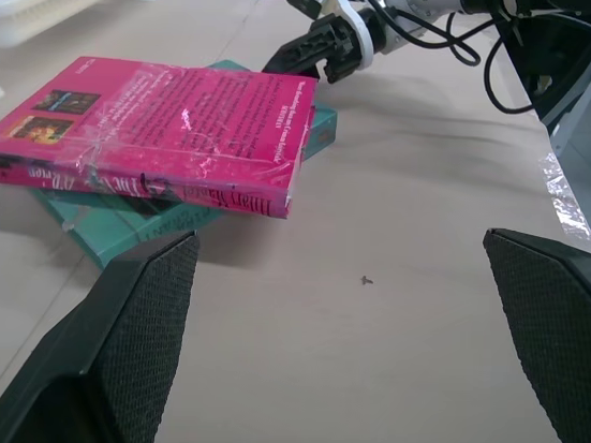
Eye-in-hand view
From the viewpoint of this photo, the surface at (247, 161) is 28.6 centimeters away.
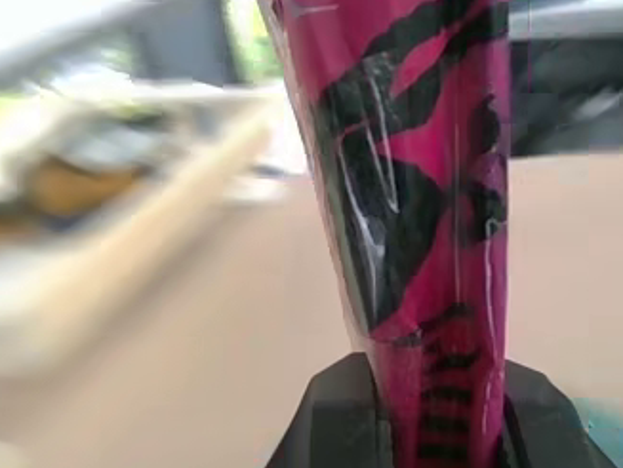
From the viewpoint of this photo, the surface at (132, 128) is 51.9 centimeters away.
